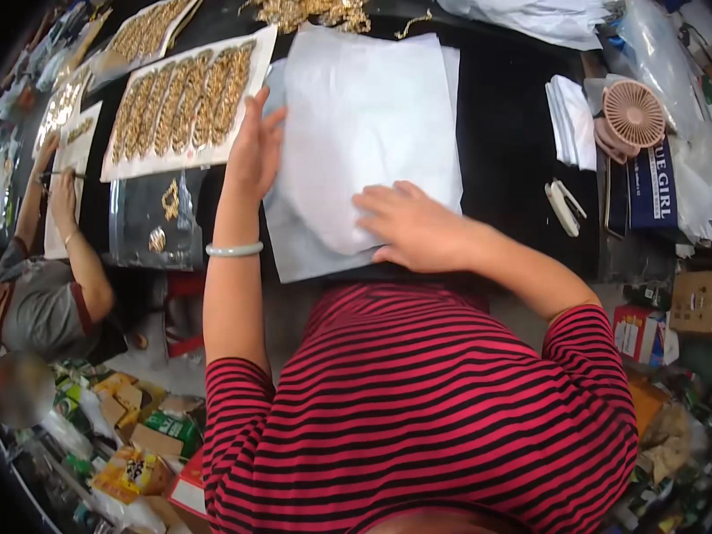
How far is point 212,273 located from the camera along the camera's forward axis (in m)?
0.301

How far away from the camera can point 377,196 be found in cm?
32.9

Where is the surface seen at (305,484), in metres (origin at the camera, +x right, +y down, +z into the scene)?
(-0.040, 0.155, 0.148)

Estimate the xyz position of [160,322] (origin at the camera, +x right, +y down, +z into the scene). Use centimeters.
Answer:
(-63.3, 17.5, 70.1)

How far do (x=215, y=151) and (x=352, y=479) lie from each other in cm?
44.7

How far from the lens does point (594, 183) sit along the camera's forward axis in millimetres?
365

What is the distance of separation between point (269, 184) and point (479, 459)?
1.161 ft

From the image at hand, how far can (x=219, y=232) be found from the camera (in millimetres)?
297

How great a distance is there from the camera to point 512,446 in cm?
13.4

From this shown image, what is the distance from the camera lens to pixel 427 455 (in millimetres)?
151

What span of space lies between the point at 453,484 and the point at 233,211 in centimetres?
32.9

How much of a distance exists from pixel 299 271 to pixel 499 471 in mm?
334

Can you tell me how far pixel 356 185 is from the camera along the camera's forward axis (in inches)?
14.23

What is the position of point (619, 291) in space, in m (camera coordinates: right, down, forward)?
(1.659, 0.155, 1.122)

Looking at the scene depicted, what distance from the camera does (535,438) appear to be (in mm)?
132

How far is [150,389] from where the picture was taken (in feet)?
3.730
